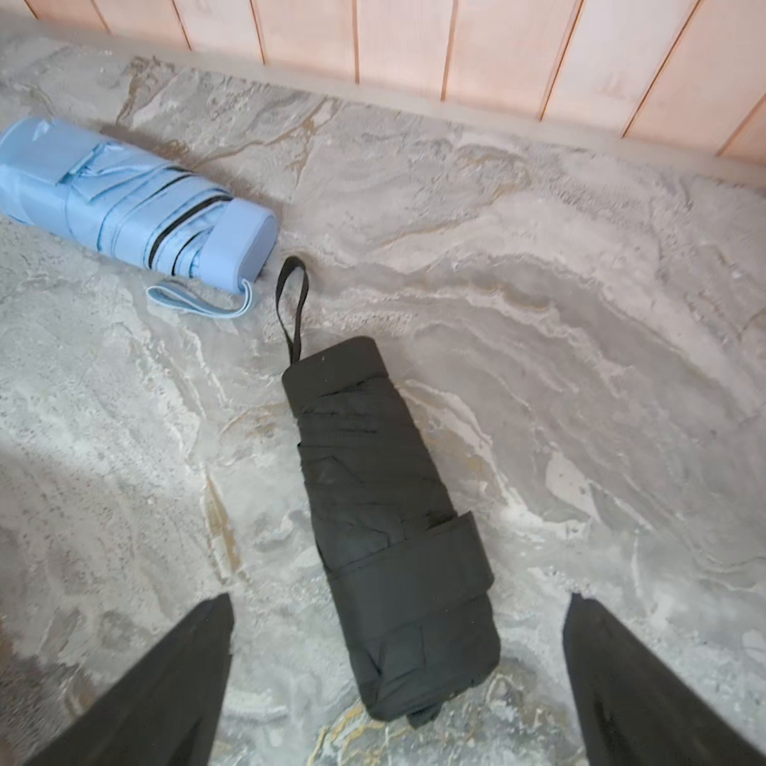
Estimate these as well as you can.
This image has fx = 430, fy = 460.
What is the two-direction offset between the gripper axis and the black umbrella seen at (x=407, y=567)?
0.1 centimeters to the right, then 6.4 centimeters down.
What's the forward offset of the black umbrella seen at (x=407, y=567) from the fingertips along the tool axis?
About 7.0 centimeters.
